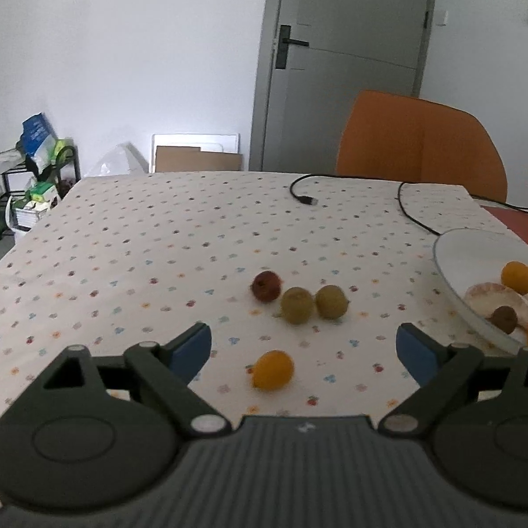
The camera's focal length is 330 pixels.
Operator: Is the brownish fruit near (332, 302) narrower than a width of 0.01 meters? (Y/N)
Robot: N.
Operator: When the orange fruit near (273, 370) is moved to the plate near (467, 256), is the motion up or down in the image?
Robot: up
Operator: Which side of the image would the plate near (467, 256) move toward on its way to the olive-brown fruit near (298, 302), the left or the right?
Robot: left
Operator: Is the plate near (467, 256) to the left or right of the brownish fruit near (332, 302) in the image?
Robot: right
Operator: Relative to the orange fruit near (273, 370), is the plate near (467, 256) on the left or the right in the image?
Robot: right
